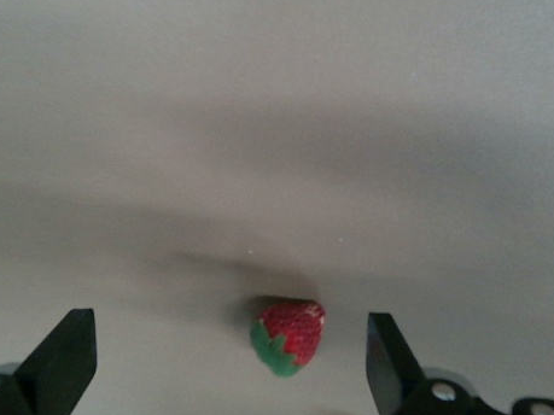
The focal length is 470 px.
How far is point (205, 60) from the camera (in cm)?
19.7
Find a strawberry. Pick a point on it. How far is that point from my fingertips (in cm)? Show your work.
Where the fingertips would meet: pixel (235, 321), depth ~ 16.4 cm
Strawberry: pixel (285, 333), depth ~ 20.7 cm
Forward = object depth - fingertip depth = 20.7 - 16.4 = 4.3 cm
Right of the fingertips ~ 1.9 cm
Down from the fingertips ~ 2.1 cm
Total distance = sqrt(forward**2 + right**2 + down**2) = sqrt(4.3**2 + 1.9**2 + 2.1**2) = 5.1 cm
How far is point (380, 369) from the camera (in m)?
0.128
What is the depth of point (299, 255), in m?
0.222
